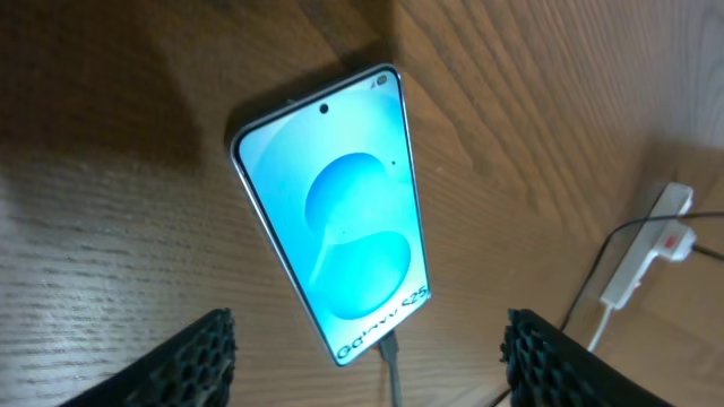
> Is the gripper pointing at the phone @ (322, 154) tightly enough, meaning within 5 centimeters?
yes
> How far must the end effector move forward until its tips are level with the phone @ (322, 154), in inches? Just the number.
2
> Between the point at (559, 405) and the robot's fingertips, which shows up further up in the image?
the robot's fingertips
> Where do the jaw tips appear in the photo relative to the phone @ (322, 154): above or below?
below
